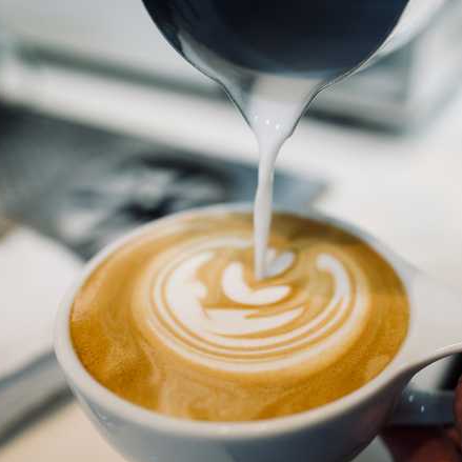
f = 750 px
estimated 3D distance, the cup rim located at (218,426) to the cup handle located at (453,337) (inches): 2.6
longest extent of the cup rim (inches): 3.3
